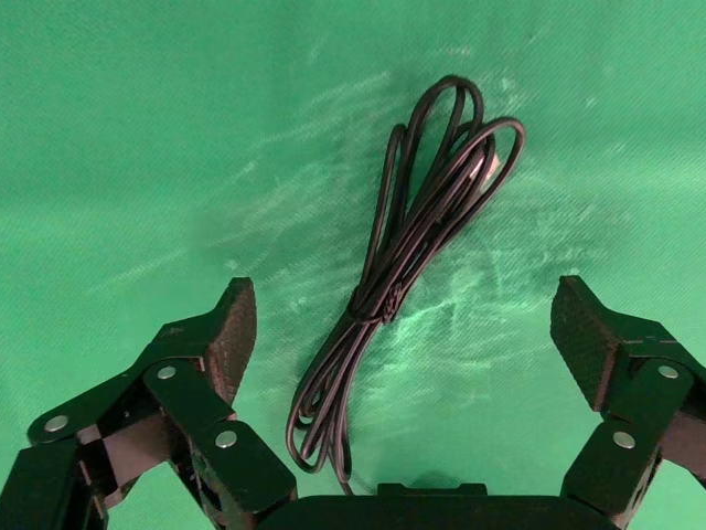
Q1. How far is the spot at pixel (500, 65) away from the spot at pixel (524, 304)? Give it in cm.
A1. Just about 8.7 centimeters.

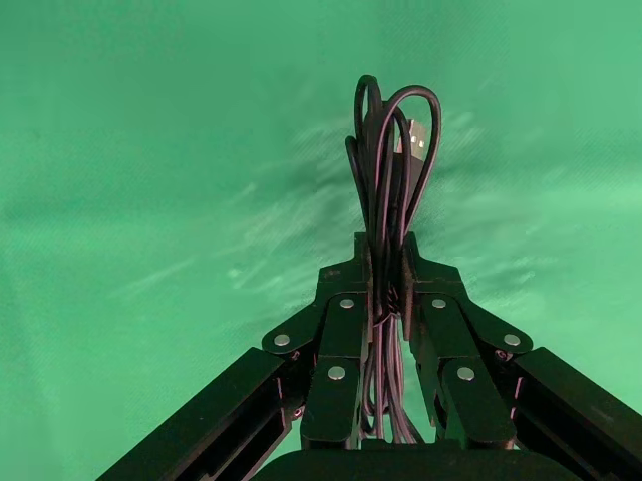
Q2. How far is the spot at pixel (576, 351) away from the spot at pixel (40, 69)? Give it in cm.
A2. Just about 26.9 centimeters.

